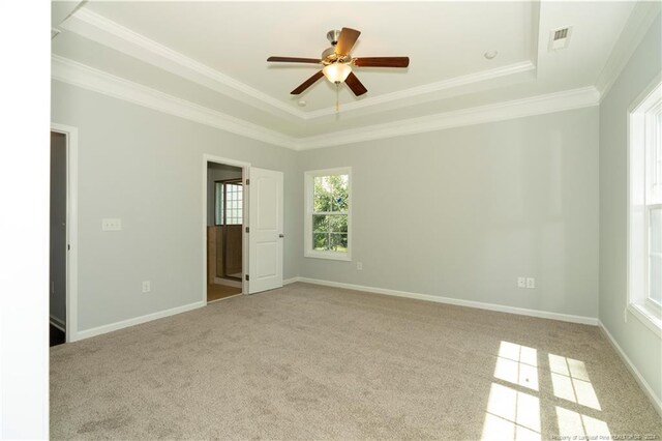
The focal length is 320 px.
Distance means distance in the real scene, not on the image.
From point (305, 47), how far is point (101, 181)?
2.50 m

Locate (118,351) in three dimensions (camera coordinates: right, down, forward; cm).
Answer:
(-190, 117, 288)

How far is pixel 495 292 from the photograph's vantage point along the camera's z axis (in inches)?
164

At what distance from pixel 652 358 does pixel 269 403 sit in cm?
253

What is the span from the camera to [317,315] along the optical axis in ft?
13.1

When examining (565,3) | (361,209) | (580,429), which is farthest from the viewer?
(361,209)

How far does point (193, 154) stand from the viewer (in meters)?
4.25

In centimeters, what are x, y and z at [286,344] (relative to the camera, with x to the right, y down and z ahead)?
(-43, 118, 307)

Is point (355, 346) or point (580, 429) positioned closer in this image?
point (580, 429)

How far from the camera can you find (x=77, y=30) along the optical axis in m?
2.58

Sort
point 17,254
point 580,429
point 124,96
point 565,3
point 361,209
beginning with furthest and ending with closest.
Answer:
point 361,209 → point 124,96 → point 565,3 → point 580,429 → point 17,254

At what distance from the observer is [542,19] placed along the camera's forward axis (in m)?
2.39

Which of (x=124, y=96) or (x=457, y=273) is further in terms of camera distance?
(x=457, y=273)

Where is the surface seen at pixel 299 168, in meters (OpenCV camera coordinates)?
(-0.59, -0.97, 6.00)

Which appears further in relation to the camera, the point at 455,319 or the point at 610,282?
the point at 455,319

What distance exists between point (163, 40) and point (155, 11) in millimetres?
436

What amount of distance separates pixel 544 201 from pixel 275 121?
3749 mm

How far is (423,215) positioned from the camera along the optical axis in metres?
4.72

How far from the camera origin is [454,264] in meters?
4.45

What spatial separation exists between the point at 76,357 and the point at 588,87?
5.71m

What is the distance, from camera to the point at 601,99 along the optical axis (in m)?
3.53

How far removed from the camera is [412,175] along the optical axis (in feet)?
15.8

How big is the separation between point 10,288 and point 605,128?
4719mm
